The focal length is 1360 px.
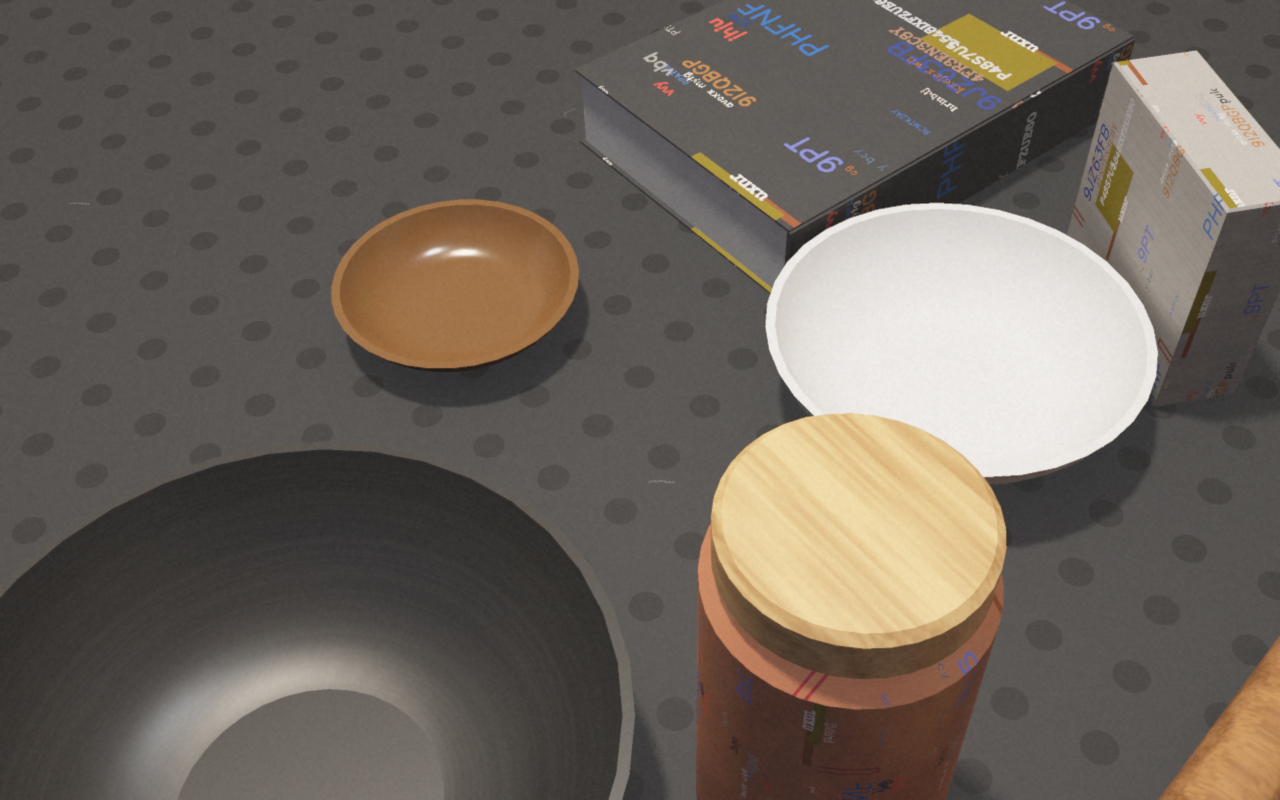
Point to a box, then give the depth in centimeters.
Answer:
[1185, 217], 41.6 centimeters

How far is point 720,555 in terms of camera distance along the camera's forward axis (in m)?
0.267

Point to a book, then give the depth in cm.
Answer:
[840,110], 51.4 cm

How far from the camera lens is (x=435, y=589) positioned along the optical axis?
392mm

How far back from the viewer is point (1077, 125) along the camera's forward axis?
0.554 metres

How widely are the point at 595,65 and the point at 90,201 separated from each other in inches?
8.25

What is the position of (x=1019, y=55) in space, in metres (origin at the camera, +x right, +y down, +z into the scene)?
(0.149, -0.135, 0.535)

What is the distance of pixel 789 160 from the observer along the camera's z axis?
1.621ft

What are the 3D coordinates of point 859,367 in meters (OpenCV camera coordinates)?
(0.075, -0.011, 0.467)

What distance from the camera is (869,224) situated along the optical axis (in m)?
0.479

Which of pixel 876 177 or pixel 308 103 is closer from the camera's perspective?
pixel 876 177

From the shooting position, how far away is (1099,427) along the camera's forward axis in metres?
0.426

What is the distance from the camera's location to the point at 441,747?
37.5cm

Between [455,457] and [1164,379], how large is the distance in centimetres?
23.4

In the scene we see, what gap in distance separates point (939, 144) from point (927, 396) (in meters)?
0.102

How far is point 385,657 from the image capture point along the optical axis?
393mm

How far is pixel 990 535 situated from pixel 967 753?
131 millimetres

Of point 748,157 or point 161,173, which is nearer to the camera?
point 748,157
